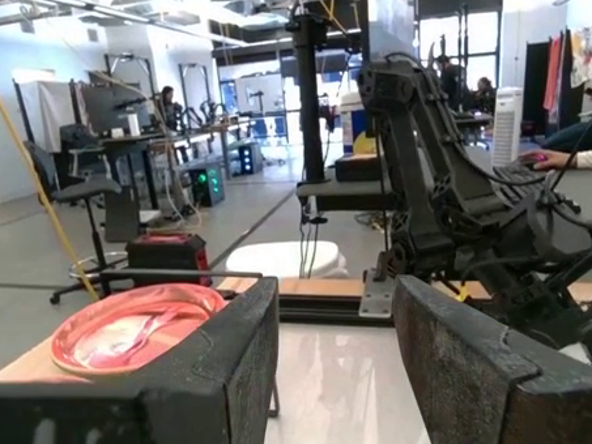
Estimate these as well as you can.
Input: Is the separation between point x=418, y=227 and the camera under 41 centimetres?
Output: No
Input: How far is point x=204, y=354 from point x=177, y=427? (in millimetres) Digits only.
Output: 23
